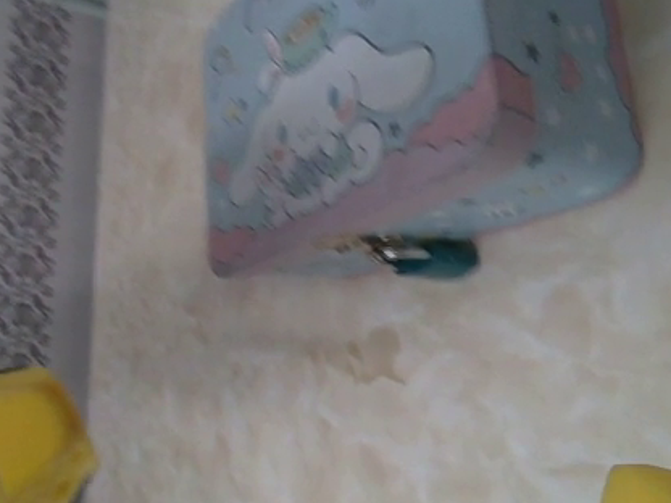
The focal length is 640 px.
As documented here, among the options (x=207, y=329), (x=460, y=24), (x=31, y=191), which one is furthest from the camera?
(x=31, y=191)

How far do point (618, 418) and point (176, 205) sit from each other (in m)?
0.411

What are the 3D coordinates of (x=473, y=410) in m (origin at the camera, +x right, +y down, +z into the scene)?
(0.055, 0.064, 0.259)

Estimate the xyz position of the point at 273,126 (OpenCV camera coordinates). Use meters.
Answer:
(-0.026, -0.051, 0.258)

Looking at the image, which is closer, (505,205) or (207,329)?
(505,205)

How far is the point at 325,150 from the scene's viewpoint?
226mm

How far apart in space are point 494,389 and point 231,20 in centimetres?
20.2

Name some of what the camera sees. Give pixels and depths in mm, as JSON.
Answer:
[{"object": "pale blue cartoon tin", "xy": [413, 74], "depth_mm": 192}, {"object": "small teal-blue padlock", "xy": [437, 253], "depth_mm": 249}]

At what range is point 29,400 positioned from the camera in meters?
0.137

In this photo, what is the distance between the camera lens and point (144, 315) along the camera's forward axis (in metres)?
0.583

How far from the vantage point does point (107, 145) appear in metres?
0.727

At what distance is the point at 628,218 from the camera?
213 millimetres

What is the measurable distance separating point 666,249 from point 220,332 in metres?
0.315

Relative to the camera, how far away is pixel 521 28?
181 mm

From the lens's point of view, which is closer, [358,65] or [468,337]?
[358,65]

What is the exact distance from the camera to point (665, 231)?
0.666 feet

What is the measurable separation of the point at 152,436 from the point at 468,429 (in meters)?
0.366

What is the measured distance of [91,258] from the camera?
787 mm
